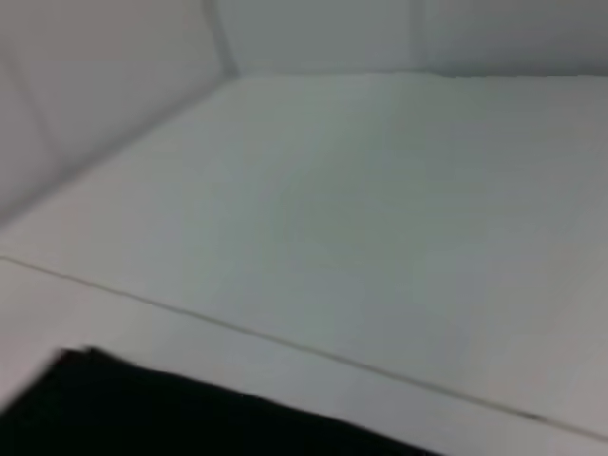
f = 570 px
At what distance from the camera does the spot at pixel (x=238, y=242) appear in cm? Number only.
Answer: 59.1
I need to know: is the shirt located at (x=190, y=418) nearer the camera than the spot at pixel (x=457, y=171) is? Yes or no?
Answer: Yes.
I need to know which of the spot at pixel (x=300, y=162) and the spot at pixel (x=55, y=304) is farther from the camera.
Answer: spot at pixel (x=300, y=162)
